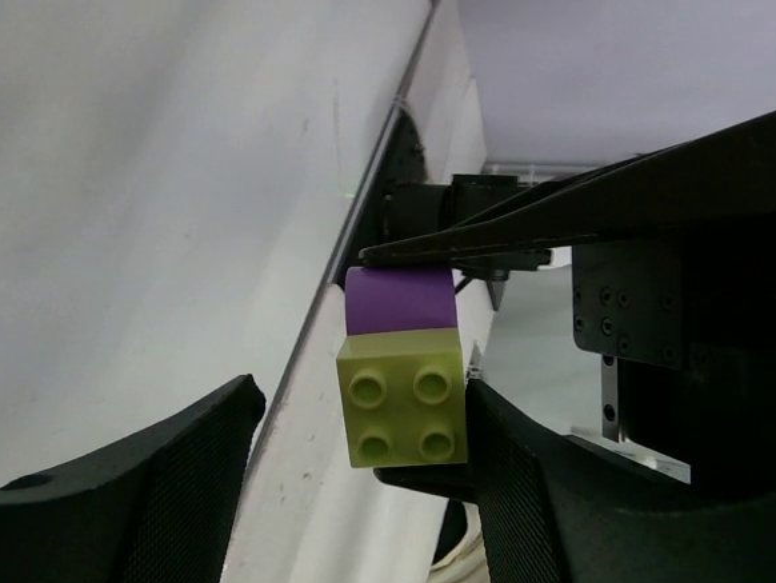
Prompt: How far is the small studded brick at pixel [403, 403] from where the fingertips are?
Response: Approx. 2.7 centimeters.

